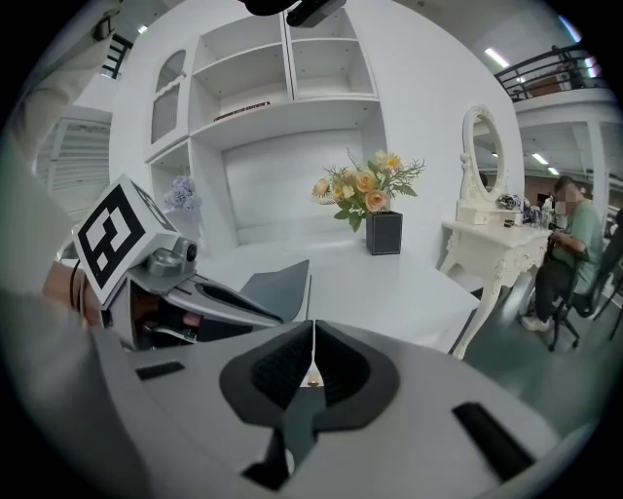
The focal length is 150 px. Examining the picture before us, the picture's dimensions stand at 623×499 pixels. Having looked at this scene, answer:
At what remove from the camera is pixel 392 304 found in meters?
0.231

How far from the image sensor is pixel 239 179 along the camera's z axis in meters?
0.665

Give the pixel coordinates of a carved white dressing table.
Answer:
(482, 146)

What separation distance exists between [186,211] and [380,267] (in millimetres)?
642

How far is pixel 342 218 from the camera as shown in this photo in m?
0.369

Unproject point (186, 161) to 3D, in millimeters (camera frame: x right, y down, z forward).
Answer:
(-638, -445, 537)

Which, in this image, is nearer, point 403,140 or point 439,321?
point 439,321

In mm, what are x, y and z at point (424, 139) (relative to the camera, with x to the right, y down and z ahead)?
(603, -592, 567)

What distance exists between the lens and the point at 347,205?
1.111ft

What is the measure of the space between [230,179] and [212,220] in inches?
10.41

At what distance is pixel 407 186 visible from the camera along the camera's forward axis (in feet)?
0.849

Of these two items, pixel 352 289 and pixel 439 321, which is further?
pixel 352 289

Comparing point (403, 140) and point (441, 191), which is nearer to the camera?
point (403, 140)

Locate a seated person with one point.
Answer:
(573, 234)

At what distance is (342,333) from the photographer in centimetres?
8.2

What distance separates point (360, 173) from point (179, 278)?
30.0 cm

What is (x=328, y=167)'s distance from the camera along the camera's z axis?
25.73 inches

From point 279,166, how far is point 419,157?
729mm

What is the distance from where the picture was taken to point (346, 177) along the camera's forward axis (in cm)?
27.1
